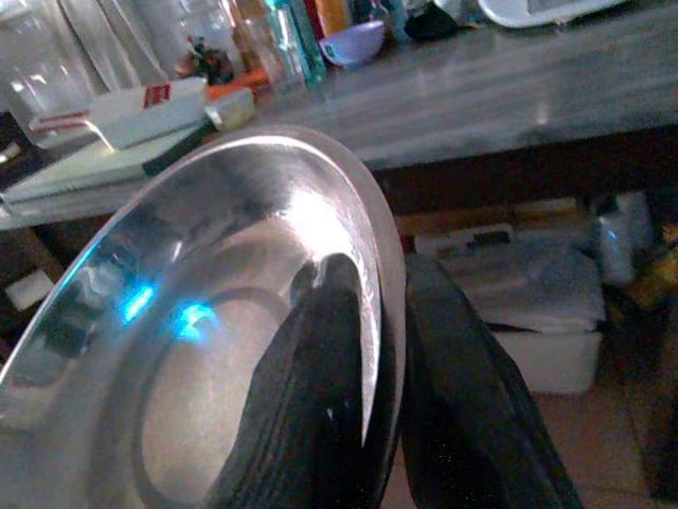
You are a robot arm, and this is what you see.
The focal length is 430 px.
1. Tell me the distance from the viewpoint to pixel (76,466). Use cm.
Approx. 15.8 centimeters.
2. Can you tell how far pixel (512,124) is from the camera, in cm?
Approx. 41.4 centimeters.
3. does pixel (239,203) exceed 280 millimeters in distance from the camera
No.
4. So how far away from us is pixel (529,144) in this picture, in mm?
Approx. 386 millimeters.
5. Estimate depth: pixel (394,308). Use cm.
Approx. 7.8 centimeters.
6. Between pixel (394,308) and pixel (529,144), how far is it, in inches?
Approx. 14.3 inches.
